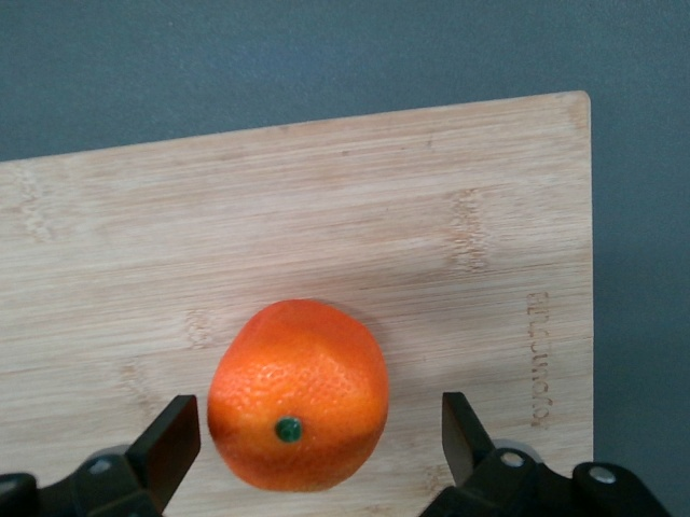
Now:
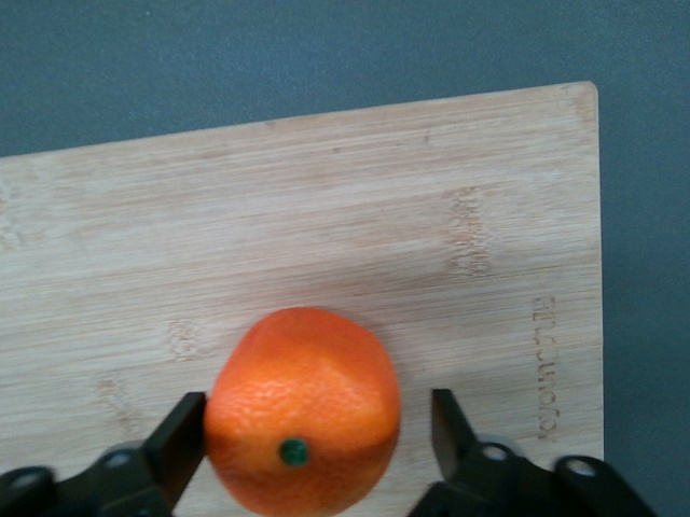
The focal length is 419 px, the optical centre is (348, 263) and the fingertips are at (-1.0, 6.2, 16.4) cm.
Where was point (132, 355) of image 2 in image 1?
[152, 343]
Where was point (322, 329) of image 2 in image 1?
[319, 319]
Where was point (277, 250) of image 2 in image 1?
[289, 246]
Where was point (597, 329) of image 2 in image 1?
[588, 323]
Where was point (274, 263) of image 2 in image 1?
[285, 258]
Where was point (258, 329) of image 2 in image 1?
[260, 317]
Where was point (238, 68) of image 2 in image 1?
[254, 75]
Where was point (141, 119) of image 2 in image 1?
[163, 122]
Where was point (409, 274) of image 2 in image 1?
[412, 269]
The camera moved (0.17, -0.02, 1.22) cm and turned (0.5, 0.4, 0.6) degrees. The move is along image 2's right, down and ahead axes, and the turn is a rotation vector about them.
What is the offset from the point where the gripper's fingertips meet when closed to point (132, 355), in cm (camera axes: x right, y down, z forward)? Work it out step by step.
Match in image 1: (152, 343)
Lens distortion: small
With the camera's turn undone = (152, 343) rotated by (-0.5, -0.4, -0.6) degrees = (149, 349)
Disparity in x = 149 − 132 = 17 px
Pixels from centre = 149 − 348 = -199 px
Depth = (focal length × move right − pixels from centre × move ahead) ÷ disparity = (419 × 0.17 − (-199) × 1.22) ÷ 17 = (71.23 − (-242.78)) ÷ 17 = 314.01 ÷ 17 = 18.5 cm
Right of the camera = (x − centre x) × depth ÷ focal length = (132 − 348) × 18.5 ÷ 419 = -9.5 cm
Down from the camera = (y − centre y) × depth ÷ focal length = (355 − 263) × 18.5 ÷ 419 = 4.1 cm
From the fingertips = (right, down, depth) − fingertips = (-9.5, 4.1, 18.5) − (-1.0, 6.2, 16.4) = (-8.5, -2.1, 2.1) cm
Between the fingers? no
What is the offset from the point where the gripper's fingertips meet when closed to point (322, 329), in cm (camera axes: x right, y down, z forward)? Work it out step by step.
Match in image 1: (319, 319)
Lens distortion: small
With the camera's turn undone = (319, 319) rotated by (-0.5, -0.4, -0.6) degrees = (317, 323)
Disparity in y = 323 − 329 = -6 px, too small to triangulate
Depth ≈ 14.8 cm
Right of the camera = (x − centre x) × depth ÷ focal length = (322 − 348) × 14.8 ÷ 419 = -0.9 cm
Down from the camera = (y − centre y) × depth ÷ focal length = (329 − 263) × 14.8 ÷ 419 = 2.3 cm
From the fingertips = (right, down, depth) − fingertips = (-0.9, 2.3, 14.8) − (-1.0, 6.2, 16.4) = (0.1, -3.9, -1.6) cm
Between the fingers? no
